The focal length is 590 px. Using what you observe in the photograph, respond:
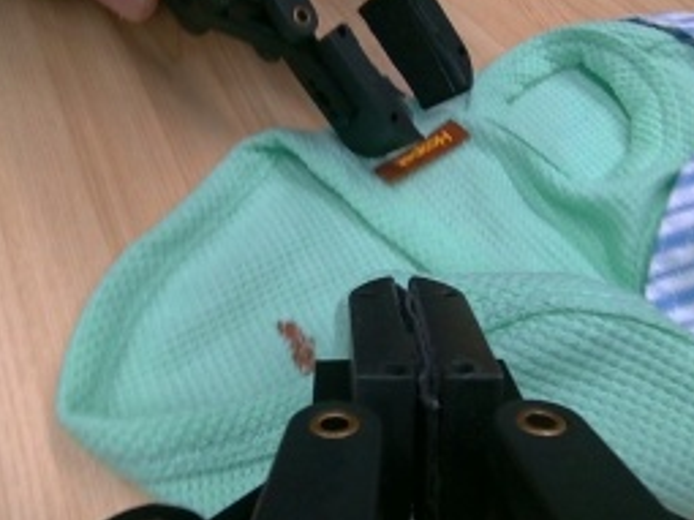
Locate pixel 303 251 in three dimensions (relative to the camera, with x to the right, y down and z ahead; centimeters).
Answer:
(-1.2, -0.2, 17.0)

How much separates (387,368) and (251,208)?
0.109 metres

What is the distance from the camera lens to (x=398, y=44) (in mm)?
193

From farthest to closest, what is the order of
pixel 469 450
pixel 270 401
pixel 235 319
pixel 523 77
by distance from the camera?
1. pixel 523 77
2. pixel 235 319
3. pixel 270 401
4. pixel 469 450

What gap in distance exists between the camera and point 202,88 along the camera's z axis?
20.7cm

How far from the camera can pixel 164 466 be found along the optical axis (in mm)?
129

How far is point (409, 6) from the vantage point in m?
0.184

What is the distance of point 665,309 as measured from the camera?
6.15 inches

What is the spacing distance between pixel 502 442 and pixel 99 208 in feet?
0.488

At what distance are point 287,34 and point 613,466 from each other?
0.430 feet

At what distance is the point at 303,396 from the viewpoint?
137mm

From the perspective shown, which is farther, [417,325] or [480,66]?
[480,66]

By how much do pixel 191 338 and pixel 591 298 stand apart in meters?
0.098

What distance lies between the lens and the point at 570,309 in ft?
0.372

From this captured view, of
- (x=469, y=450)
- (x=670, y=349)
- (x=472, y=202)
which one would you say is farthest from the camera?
(x=472, y=202)

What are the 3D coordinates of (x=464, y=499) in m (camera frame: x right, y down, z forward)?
(0.015, 0.031, 0.076)

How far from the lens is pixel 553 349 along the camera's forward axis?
113 millimetres

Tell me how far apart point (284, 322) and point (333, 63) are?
0.236ft

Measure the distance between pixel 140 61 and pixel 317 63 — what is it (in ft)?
0.269

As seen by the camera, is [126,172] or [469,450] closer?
[469,450]

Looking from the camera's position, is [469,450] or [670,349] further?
[670,349]

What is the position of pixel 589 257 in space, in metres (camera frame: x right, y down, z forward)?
(0.071, -0.001, 0.173)

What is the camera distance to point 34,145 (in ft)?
0.620
